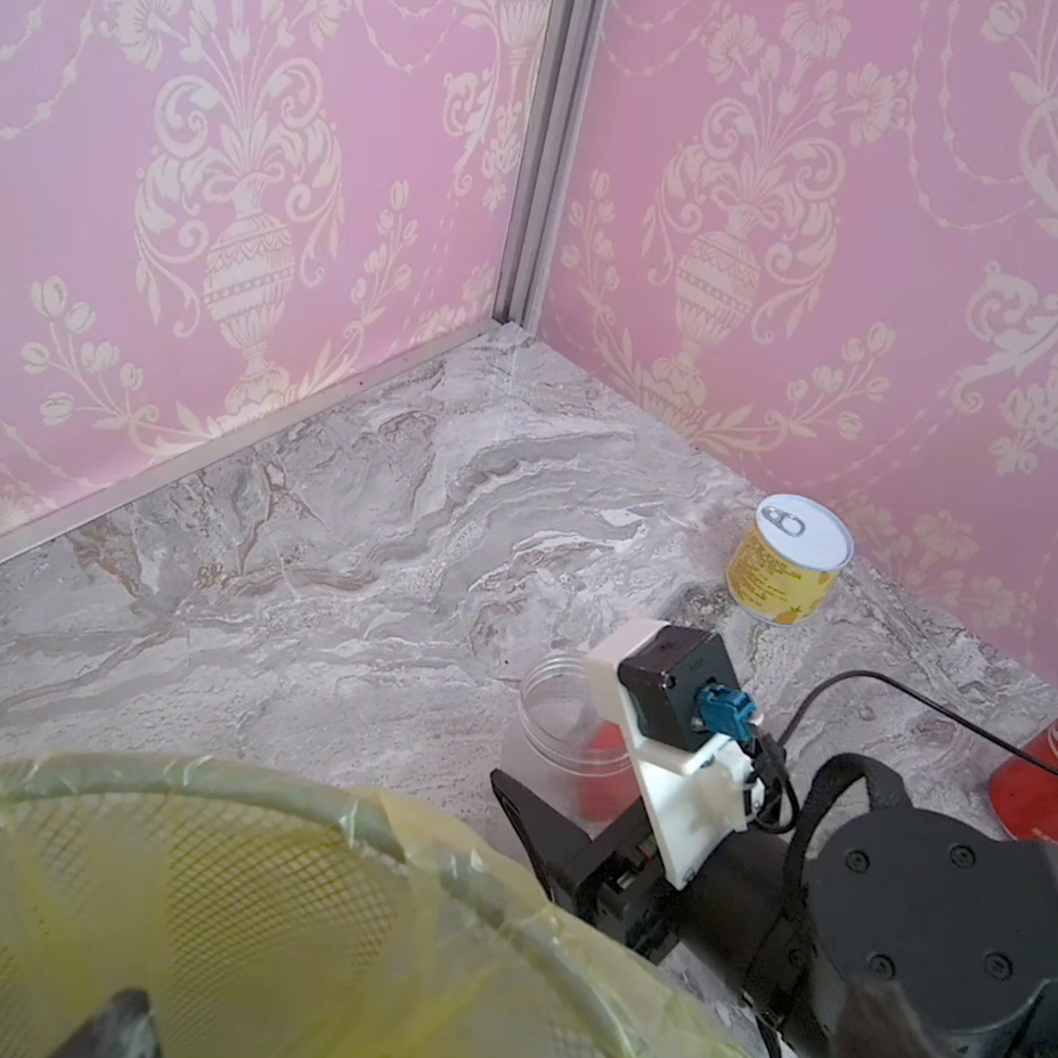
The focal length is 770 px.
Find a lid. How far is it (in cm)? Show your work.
Location: (800, 527)
Edge pixels: (758, 509), (851, 555)
Apparent span = √((851 − 758)² + (555 − 509)²) = 104 px
Actual span ≈ 7.5 cm
Depth = focal length × actual span ÷ apparent span = 770 × 7.5 ÷ 104 = 55.5 cm
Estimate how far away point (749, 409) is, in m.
0.738
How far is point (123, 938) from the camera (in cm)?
18.4
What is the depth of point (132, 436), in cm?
58.2
